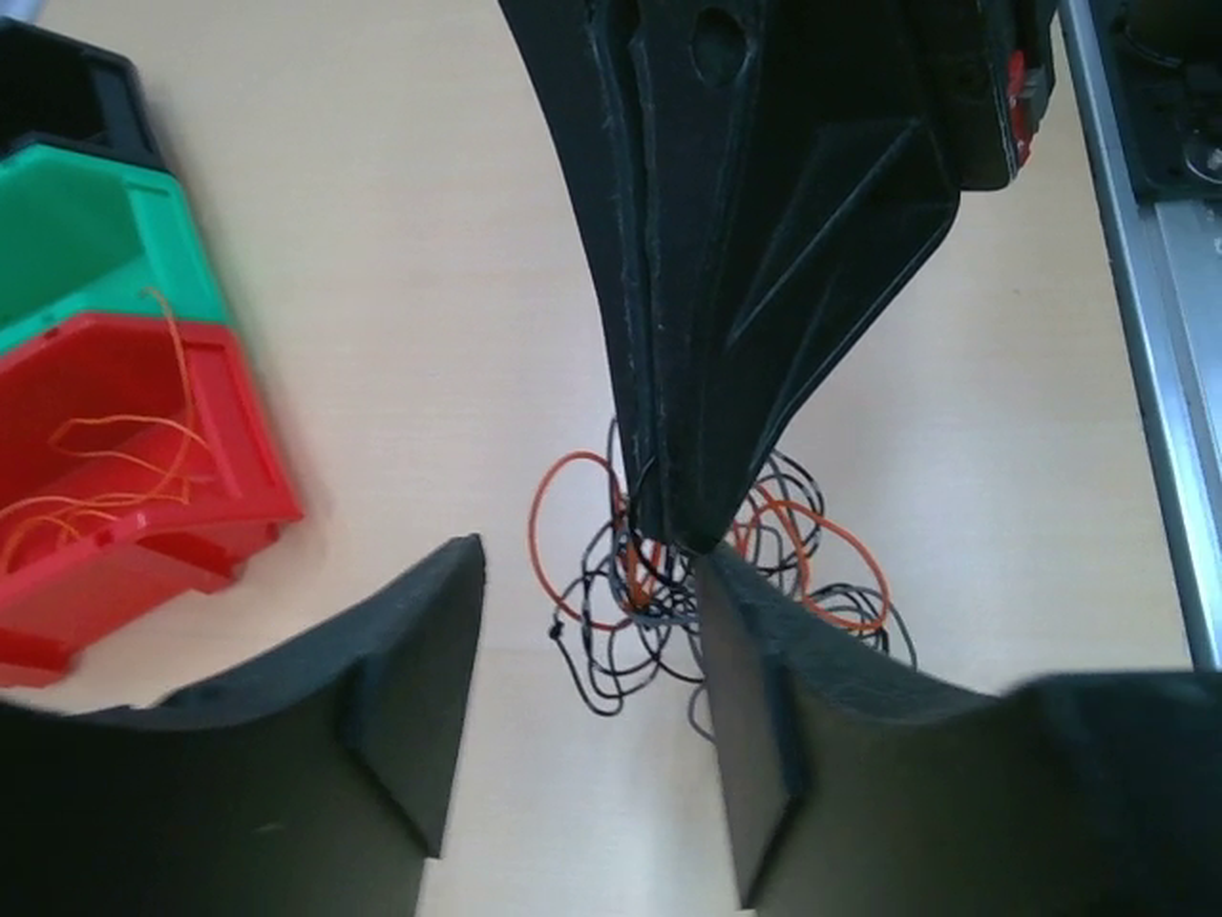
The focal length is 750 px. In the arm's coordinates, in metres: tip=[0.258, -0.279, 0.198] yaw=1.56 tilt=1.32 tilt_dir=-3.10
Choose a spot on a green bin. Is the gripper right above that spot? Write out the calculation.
Green bin: pixel (96, 230)
Spot straight below the gripper: (686, 683)
Error right in the picture ≈ -0.321 m
Error up in the picture ≈ 0.252 m
Picture right, in the arm's axes = (cos(yaw), sin(yaw)) = (cos(1.56), sin(1.56)) = (0.011, 1.000)
Picture up, in the arm's axes = (-sin(yaw), cos(yaw)) = (-1.000, 0.011)
Move = error right · picture right + error up · picture up = -0.321 · (0.011, 1.000) + 0.252 · (-1.000, 0.011) = (-0.256, -0.318) m
Target = tip + move = (0.258, -0.279) + (-0.256, -0.318) = (0.002, -0.597) m
Distance to move = √((-0.256)² + (-0.318)²) = 0.408 m
Lined up (within 0.02 m)? 0.408 ≥ 0.02, so no
